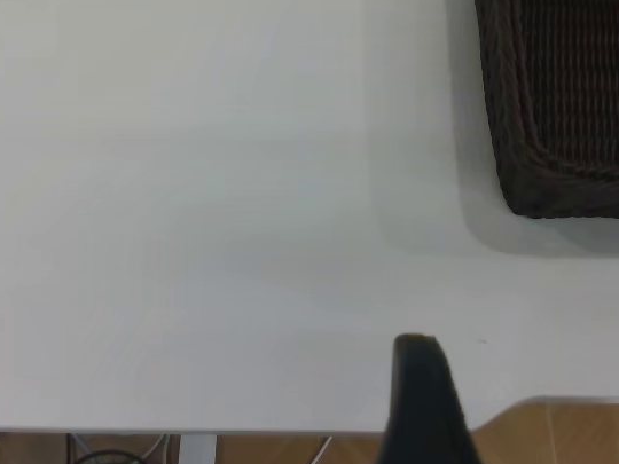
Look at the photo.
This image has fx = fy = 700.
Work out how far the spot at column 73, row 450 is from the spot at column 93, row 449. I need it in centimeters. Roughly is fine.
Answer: 4cm
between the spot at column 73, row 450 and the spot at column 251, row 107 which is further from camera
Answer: the spot at column 73, row 450
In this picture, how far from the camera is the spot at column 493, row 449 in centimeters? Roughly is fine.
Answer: 130cm
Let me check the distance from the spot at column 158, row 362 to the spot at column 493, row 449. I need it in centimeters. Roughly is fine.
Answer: 99cm
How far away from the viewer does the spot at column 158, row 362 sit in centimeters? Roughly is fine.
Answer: 47cm
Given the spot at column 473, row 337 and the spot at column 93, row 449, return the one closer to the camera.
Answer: the spot at column 473, row 337
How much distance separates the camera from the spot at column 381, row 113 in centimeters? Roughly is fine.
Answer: 55cm
